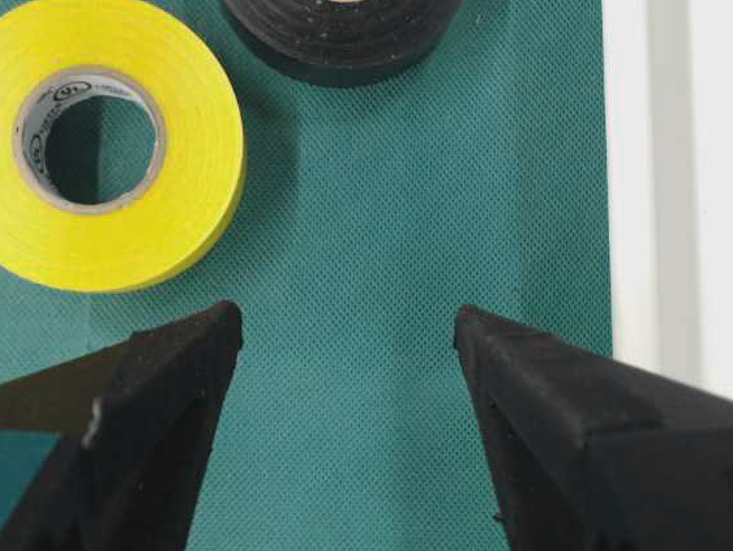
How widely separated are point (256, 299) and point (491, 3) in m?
0.106

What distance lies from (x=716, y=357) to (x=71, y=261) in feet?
0.574

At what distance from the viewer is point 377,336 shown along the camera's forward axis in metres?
0.230

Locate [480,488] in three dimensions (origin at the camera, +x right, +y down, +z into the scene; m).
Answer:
(0.031, 0.058, 0.230)

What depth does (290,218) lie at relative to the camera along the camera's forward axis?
0.756 feet

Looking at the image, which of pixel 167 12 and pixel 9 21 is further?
pixel 167 12

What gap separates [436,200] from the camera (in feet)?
0.770

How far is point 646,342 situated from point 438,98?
0.293ft

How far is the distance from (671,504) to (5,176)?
0.178m

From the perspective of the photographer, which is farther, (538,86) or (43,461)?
(538,86)

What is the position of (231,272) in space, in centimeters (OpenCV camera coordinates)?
(-3.6, -0.1, 22.8)

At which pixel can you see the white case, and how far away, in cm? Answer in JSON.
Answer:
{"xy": [712, 166], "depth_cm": 24.1}

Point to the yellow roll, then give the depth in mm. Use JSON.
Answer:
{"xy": [93, 140], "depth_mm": 227}

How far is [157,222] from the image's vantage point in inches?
8.18

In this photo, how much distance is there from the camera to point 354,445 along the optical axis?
0.747ft

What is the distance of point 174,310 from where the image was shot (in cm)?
22.6

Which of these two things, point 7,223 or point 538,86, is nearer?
point 7,223

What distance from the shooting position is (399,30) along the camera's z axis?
0.714 feet

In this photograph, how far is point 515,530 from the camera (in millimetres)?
120
